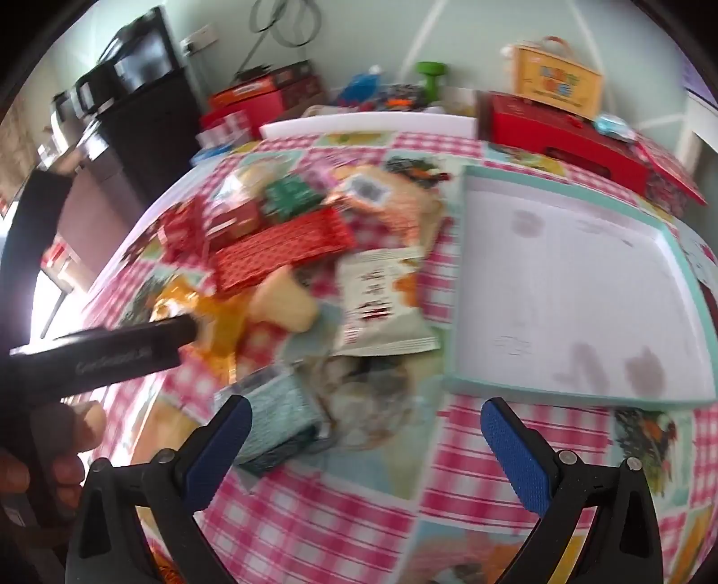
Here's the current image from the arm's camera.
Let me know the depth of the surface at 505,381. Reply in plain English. The surface at 505,381 sits 0.15 metres from the camera.
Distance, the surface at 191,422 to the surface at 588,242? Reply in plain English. A string stretched from the surface at 191,422 to the surface at 588,242 would measure 0.38 metres.
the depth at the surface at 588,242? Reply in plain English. In this image, the depth of the surface at 588,242 is roughly 0.20 metres.
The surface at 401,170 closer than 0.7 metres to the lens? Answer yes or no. Yes.
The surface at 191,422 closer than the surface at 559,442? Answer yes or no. No.
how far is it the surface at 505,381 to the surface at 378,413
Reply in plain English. Measured in 3D, the distance from the surface at 505,381 to the surface at 378,413 is 0.08 metres.
